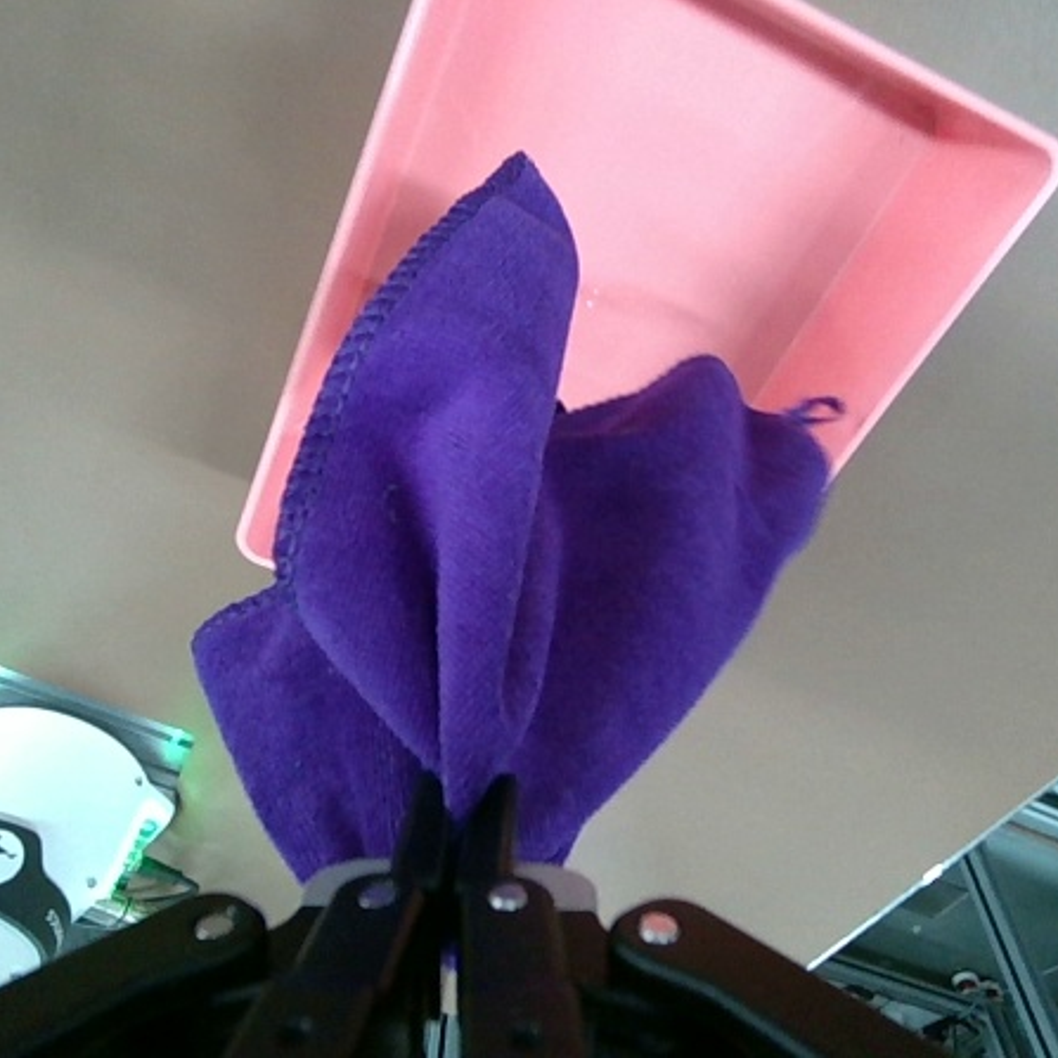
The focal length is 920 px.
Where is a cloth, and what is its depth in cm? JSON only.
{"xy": [517, 578], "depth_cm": 14.9}
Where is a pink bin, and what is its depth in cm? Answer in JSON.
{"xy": [791, 204], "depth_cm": 44.7}
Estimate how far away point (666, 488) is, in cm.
21.9
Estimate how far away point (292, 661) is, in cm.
16.3
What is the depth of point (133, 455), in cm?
53.9
